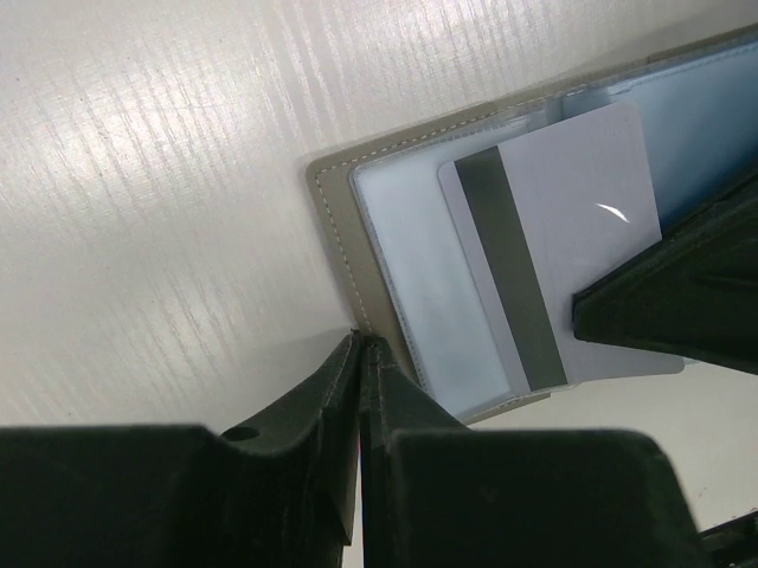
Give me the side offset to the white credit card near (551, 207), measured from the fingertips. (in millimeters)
Taken left-right from the claw, the white credit card near (551, 207) is located 56 millimeters to the right.
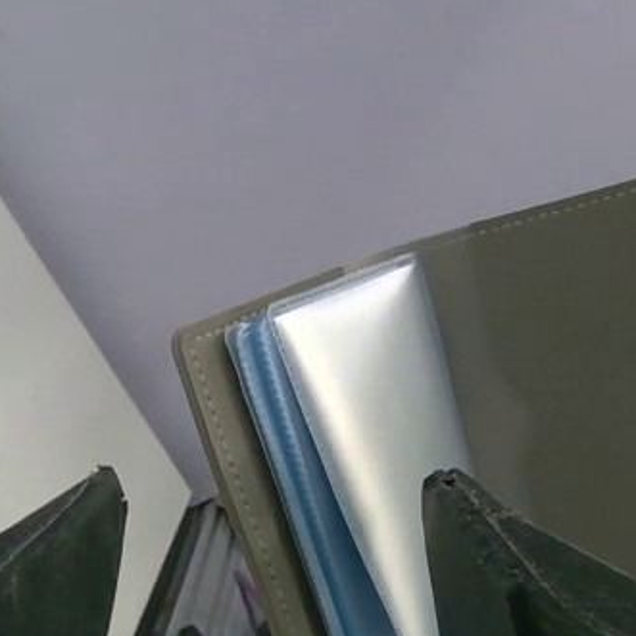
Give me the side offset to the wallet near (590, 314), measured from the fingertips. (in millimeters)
Taken left-right from the claw, the wallet near (590, 314) is located 72 millimeters to the right.
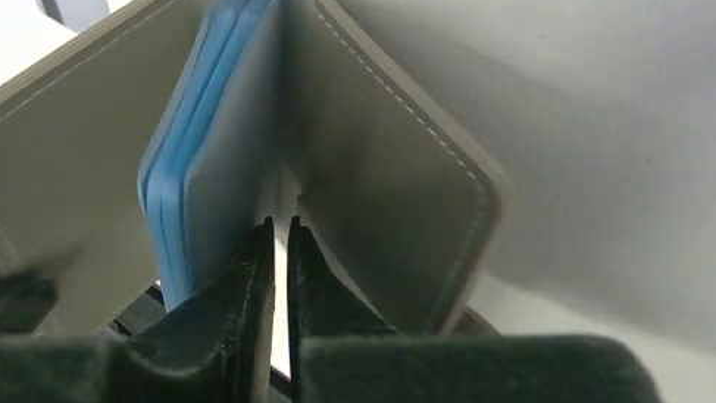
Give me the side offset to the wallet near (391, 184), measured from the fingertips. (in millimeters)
Taken left-right from the claw, the wallet near (391, 184) is located 22 millimeters to the right.
